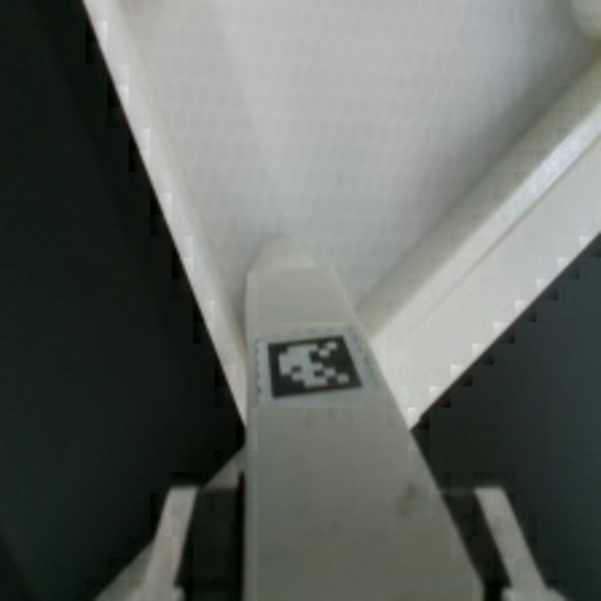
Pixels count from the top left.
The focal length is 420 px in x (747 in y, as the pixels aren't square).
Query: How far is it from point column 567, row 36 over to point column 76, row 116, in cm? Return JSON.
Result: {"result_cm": 20.9}
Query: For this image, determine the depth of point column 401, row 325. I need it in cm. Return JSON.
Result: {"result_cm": 17.0}
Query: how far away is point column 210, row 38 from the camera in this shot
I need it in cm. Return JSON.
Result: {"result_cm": 16.8}
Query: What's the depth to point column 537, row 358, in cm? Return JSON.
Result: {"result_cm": 21.3}
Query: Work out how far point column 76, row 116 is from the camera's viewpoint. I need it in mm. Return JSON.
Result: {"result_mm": 165}
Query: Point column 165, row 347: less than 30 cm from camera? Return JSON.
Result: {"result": true}
